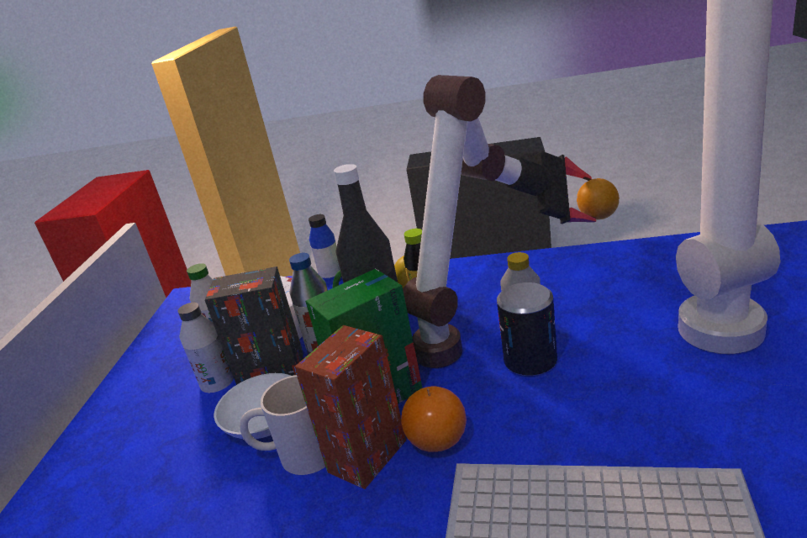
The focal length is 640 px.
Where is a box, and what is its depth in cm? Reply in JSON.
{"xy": [352, 404], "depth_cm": 69.9}
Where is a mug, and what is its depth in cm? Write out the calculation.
Location: (287, 428)
Endpoints: (265, 392), (290, 473)
Apparent size = √((290 − 265)² + (473 − 392)²) = 85 px
Physical size ≈ 10.4 cm
Depth = focal length × physical size / apparent size = 640 × 10.4 / 85 = 78.3 cm
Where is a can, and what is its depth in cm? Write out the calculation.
Location: (527, 329)
Endpoints: (524, 282), (530, 375)
Apparent size = √((530 − 524)² + (375 − 282)²) = 93 px
Physical size ≈ 12.6 cm
Depth = focal length × physical size / apparent size = 640 × 12.6 / 93 = 86.7 cm
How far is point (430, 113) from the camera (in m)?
0.850
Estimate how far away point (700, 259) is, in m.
0.808
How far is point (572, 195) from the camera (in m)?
3.147
